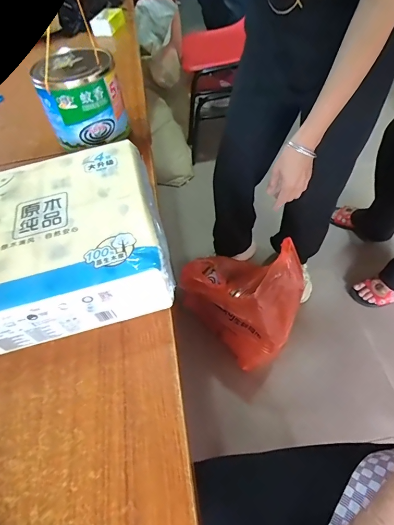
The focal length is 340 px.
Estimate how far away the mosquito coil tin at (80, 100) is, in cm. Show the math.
Opposite edges: (68, 48), (92, 147)
Physical span ≈ 19.2 cm
Span in the image = √((92 − 68)² + (147 − 48)²) = 102 px
Distance = focal length × physical span / span in the image = 340 × 19.2 / 102 = 64.0 cm
